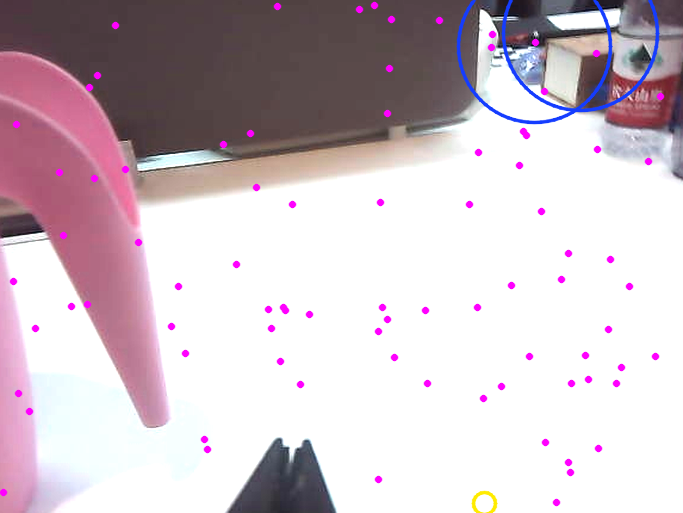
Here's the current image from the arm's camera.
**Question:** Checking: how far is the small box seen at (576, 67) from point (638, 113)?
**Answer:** 20 cm

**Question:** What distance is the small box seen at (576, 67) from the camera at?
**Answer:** 75 cm

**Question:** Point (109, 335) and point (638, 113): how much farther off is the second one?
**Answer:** 36 cm

